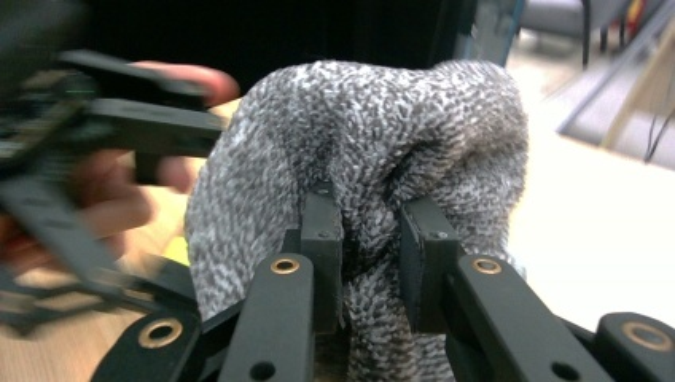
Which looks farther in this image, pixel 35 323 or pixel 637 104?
pixel 637 104

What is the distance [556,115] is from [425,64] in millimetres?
1035

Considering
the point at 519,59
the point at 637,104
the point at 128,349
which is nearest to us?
the point at 128,349

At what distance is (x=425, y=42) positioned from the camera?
1.333 metres

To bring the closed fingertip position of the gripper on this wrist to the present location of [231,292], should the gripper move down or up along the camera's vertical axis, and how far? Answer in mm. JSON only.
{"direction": "down", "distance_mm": 20}

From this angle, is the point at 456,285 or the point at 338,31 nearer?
the point at 456,285

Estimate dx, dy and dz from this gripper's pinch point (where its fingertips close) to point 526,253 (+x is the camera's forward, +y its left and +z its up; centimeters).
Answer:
(17.9, -15.1, -4.7)

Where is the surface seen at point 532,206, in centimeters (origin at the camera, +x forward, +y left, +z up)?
(34.1, -19.4, -1.5)

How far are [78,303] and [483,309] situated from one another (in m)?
0.108

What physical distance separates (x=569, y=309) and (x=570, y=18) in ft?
9.727

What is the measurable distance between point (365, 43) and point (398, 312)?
1496 millimetres

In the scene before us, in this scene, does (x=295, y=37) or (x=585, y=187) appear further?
(x=295, y=37)

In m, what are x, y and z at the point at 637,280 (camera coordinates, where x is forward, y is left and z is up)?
(0.270, -0.237, -0.071)

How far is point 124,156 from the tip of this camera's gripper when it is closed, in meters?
0.117

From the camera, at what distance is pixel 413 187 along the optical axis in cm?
8.6

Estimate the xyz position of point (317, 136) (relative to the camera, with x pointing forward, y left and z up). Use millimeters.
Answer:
(86, 5, 14)

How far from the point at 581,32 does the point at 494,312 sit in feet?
10.433

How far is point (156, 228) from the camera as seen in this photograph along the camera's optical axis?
308 millimetres

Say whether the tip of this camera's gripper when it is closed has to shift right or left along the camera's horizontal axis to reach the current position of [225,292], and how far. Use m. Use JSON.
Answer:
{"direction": "left", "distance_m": 0.038}

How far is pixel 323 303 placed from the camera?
7.3 centimetres

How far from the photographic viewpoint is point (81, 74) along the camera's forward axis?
0.431ft

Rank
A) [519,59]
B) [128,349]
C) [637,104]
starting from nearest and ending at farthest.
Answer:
[128,349] < [637,104] < [519,59]

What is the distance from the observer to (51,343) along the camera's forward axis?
8.82 inches

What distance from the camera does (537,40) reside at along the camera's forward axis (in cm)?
315.5

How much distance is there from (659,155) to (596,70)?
1.623 metres

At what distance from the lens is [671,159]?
49.55 inches

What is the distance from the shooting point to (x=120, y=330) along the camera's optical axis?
9.12 inches
